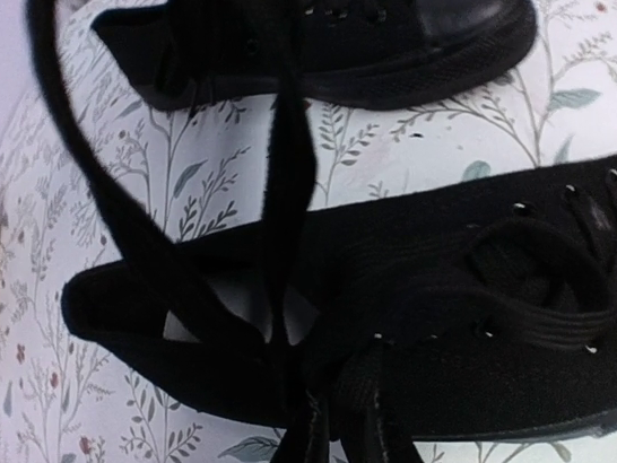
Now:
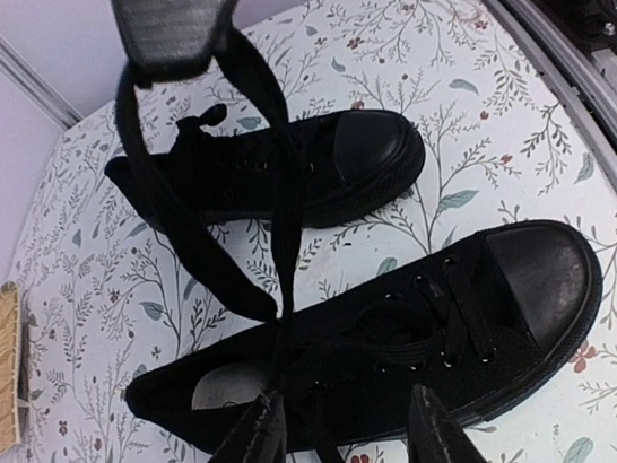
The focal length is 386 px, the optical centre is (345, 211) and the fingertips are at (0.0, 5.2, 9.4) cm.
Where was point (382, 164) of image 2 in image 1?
[487, 24]
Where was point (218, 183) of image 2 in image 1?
[240, 32]
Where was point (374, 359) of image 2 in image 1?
[487, 319]
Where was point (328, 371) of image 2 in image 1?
[403, 322]
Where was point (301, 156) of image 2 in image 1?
out of view
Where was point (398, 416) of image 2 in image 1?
[495, 414]
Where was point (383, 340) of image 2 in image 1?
[508, 287]
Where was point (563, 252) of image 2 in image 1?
out of view
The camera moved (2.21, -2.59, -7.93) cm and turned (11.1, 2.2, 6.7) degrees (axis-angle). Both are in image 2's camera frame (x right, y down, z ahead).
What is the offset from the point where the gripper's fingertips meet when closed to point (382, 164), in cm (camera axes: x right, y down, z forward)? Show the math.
Same point in image 1: (487, 24)
Lens distortion: too large to triangulate
Depth by eye ≈ 23.1 cm
Right of the camera = (x - centre x) · depth / focal length = (382 - 345) · 23.1 / 386 = 2.2 cm
Down from the camera = (y - centre y) · depth / focal length = (164 - 211) · 23.1 / 386 = -2.8 cm
From the fingertips = (right, down, depth) - fingertips = (2.2, -2.8, 23.1) - (0.0, 5.2, 9.4) = (2.2, -8.0, 13.7) cm
Would the fingertips close on that exact spot? no
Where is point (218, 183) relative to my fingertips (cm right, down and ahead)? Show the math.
Same point in image 1: (240, 32)
Lens distortion: too large to triangulate
Depth by eye ≈ 25.6 cm
Right of the camera ≈ -8.8 cm
Down from the camera ≈ -1.9 cm
From the fingertips = (right, down, depth) - fingertips = (-8.8, -1.9, 25.6) - (0.0, 5.2, 9.4) = (-8.8, -7.1, 16.2) cm
Would the fingertips close on that exact spot? no
